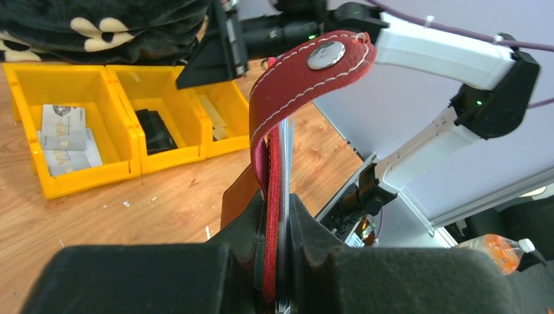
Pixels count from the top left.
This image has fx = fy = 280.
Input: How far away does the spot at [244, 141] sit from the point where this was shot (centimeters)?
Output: 58.2 centimeters
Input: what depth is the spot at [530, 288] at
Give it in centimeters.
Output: 287.4 centimeters
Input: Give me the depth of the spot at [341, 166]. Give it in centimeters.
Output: 79.4 centimeters
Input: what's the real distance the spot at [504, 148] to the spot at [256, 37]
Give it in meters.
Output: 0.706 meters
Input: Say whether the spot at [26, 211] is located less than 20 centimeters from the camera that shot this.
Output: No
